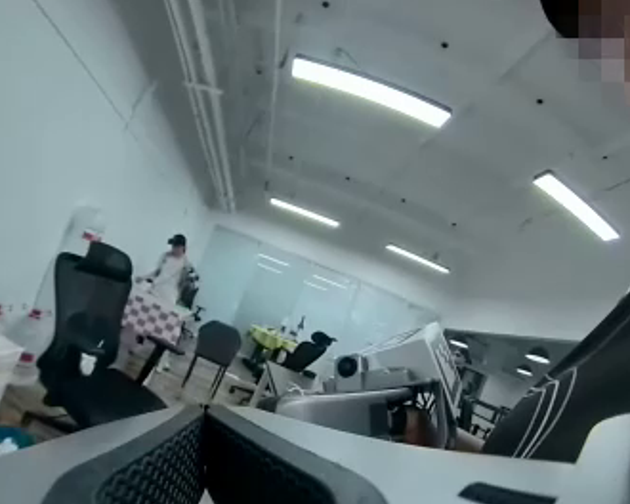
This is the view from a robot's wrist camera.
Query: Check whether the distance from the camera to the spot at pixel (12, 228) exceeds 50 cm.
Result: yes
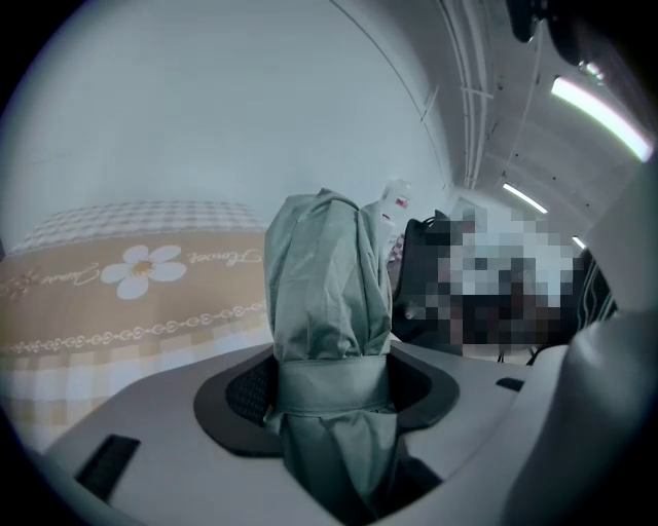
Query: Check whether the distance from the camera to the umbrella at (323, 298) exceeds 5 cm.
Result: yes
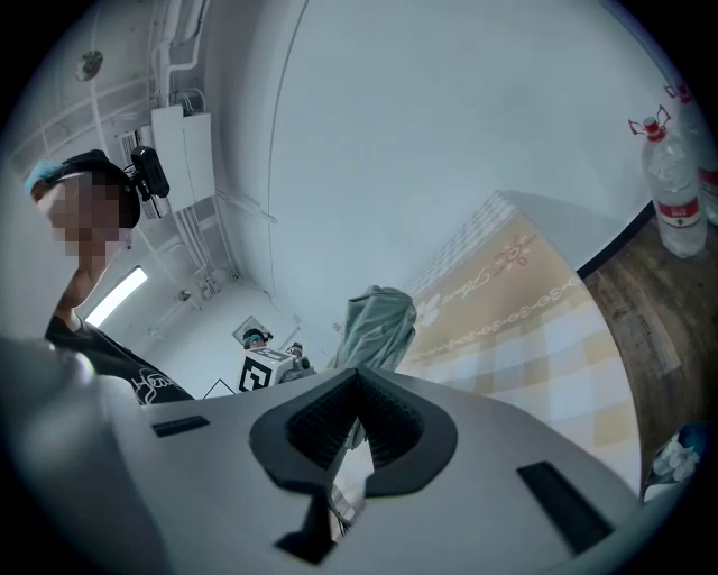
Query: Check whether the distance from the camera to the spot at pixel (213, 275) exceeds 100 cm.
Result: yes
